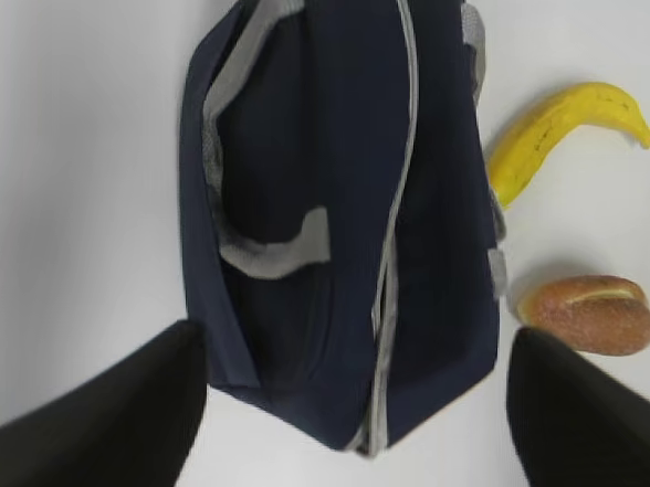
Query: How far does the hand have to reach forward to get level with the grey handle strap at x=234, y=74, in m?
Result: 0.187 m.
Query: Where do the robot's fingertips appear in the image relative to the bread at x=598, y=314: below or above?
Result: Below.
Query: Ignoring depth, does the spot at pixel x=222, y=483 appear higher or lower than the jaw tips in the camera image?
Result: Lower.
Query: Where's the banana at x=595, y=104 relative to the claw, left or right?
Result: Right.
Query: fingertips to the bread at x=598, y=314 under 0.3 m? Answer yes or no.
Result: No.
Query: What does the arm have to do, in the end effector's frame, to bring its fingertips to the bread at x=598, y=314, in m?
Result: Right by 0.190 m / down by 0.137 m / forward by 0.284 m.
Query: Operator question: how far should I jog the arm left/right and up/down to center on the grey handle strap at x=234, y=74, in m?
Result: Left by 0.064 m / up by 0.052 m.
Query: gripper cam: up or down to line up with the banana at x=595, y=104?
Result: Up.
